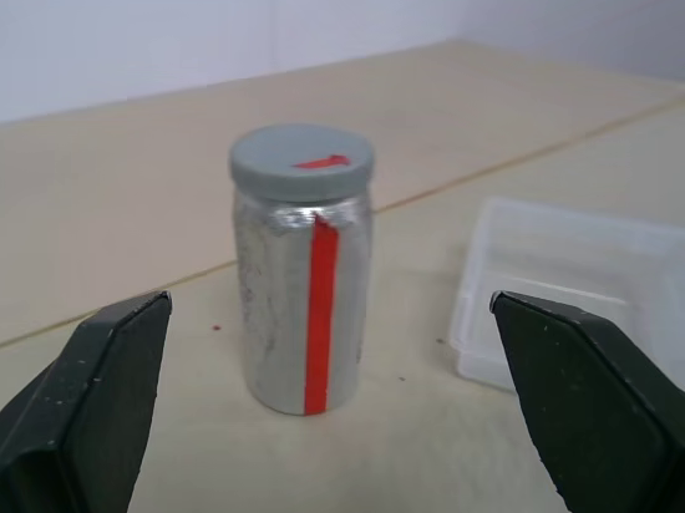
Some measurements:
A grasp on the jar requires a jaw opening of about 4.9 cm.
In this image, the depth of the jar is roughly 17.3 cm.
Taking its longest dimension, the jar measures about 11.8 cm.
